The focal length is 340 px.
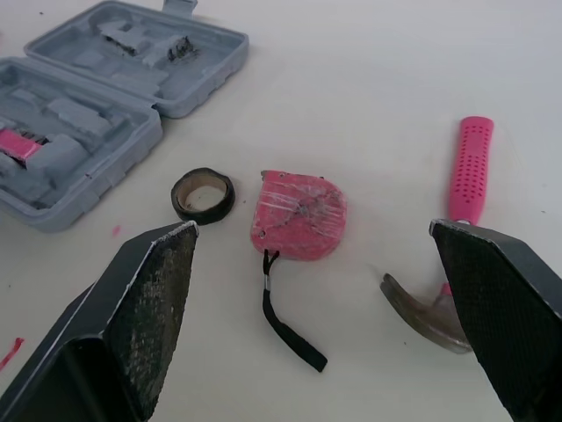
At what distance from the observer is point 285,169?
10.16 inches

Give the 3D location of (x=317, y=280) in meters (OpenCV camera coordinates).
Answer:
(0.020, 0.039, 0.206)

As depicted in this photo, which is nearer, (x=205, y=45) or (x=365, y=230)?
(x=365, y=230)

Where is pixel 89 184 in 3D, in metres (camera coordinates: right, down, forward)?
(-0.133, -0.021, 0.233)

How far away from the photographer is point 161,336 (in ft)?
0.24

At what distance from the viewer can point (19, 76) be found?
0.32 m

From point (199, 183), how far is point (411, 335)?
0.17m

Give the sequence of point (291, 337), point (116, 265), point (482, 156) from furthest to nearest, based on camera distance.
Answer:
point (482, 156) > point (291, 337) > point (116, 265)

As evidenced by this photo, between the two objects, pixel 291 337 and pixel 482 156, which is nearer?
pixel 291 337

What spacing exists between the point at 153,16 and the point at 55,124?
0.527 ft

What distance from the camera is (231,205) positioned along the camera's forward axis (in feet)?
0.78

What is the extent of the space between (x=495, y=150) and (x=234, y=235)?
202 millimetres

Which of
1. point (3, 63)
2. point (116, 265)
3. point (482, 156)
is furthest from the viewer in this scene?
point (3, 63)

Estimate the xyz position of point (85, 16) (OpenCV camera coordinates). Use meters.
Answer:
(-0.212, -0.213, 0.361)

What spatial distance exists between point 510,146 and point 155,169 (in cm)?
27.0

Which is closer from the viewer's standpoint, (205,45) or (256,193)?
(256,193)

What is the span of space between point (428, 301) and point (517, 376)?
132mm

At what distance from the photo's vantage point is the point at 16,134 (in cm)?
27.3

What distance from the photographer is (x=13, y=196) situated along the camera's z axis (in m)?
0.24

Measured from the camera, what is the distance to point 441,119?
0.28 metres

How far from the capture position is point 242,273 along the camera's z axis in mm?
211

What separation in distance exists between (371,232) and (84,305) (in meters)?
0.19

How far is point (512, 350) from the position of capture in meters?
0.07
